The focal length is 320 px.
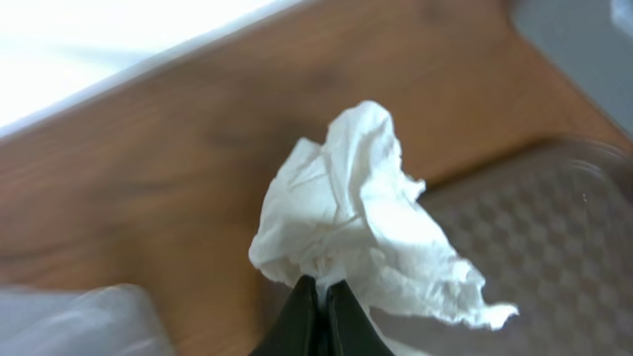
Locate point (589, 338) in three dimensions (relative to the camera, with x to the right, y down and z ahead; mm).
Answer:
(176, 104, 207)

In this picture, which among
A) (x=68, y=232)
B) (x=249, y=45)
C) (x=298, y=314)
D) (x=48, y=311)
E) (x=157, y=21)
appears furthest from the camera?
(x=249, y=45)

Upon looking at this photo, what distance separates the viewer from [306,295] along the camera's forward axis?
3.12 inches

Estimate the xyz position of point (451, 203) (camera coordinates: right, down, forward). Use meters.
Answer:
(0.101, 0.019, 0.244)

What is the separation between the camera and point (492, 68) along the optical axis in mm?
289

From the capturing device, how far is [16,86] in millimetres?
265

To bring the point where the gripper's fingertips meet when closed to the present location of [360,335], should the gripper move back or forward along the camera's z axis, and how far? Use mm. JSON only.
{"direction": "back", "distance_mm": 34}

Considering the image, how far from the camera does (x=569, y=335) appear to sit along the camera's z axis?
20.8 centimetres

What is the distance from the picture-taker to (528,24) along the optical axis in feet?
0.946

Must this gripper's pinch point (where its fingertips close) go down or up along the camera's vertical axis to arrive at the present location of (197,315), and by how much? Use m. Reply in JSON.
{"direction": "down", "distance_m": 0.064}

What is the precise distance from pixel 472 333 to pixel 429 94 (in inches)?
7.53

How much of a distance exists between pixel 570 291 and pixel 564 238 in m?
0.036

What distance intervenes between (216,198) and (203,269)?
0.056 m

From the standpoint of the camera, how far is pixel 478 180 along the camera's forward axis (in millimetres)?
249

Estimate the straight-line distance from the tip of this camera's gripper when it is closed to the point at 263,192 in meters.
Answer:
0.171

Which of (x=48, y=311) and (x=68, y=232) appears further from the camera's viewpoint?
(x=68, y=232)

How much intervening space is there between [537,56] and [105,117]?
1.316 ft

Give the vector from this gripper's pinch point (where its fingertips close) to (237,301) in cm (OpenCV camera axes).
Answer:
(-5.7, 5.4, 13.5)

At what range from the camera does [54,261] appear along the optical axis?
248 millimetres

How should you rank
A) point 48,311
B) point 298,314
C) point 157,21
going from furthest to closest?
point 157,21
point 48,311
point 298,314

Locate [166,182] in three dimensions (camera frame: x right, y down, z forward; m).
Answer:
(-0.127, 0.003, 0.267)

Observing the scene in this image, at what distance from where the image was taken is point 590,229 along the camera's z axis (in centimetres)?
23.2

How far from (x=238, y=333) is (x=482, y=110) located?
0.262 metres

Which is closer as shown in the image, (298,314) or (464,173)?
(298,314)

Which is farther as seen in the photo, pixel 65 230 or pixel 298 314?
pixel 65 230

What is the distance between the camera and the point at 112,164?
27.6 centimetres

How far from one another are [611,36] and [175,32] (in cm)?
35.6
